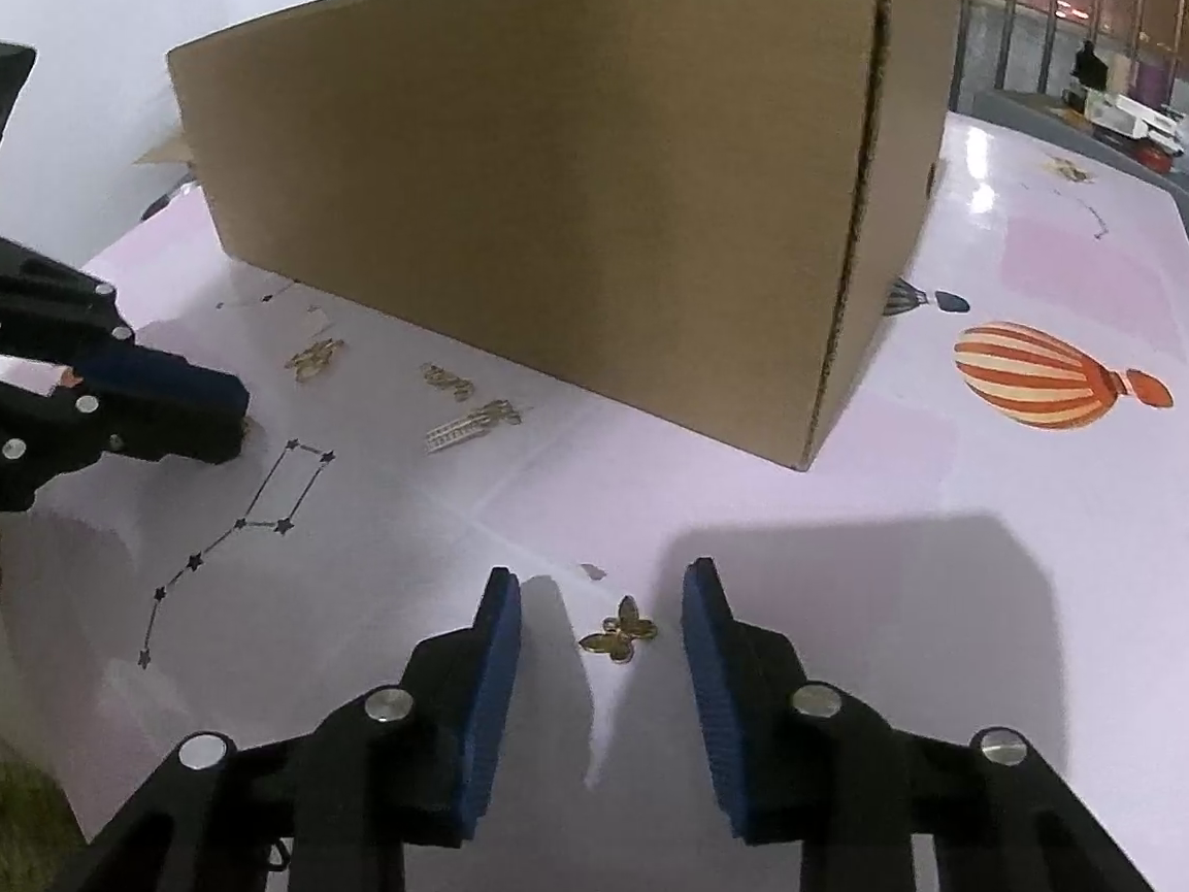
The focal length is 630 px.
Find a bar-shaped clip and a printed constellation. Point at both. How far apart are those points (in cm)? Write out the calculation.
Bar-shaped clip: pixel (468, 426), depth ≈ 17.3 cm
Printed constellation: pixel (256, 515), depth ≈ 15.3 cm
Difference in the image plane ≈ 6.2 cm
Depth difference = 17.3 - 15.3 = 2.0 cm
Distance = √(difference in the image plane² + depth difference²) = √(6.2² + 2.0²) = 6.5 cm
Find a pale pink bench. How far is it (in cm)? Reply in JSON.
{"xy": [1069, 575], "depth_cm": 12.4}
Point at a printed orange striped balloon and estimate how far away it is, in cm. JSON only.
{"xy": [1044, 374], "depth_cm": 17.8}
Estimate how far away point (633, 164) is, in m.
0.122
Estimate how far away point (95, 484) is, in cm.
16.5
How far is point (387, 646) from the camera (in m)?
0.126
